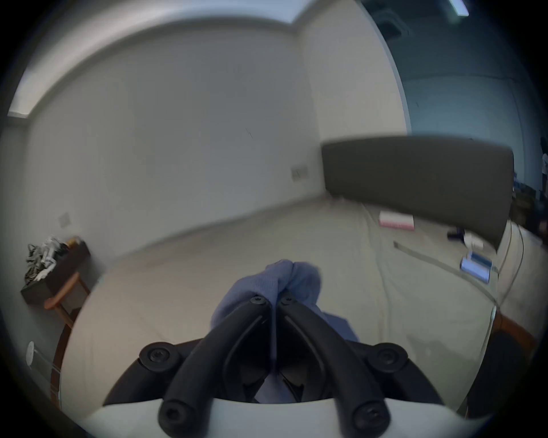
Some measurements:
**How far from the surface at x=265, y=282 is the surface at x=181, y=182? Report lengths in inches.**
45.0 in

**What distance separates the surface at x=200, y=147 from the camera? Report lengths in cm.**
99.0 cm

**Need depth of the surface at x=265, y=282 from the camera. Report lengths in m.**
0.106 m

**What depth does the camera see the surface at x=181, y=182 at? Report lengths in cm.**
99.9 cm

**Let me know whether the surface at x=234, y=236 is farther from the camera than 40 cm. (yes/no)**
yes

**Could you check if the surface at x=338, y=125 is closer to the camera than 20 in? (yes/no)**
no

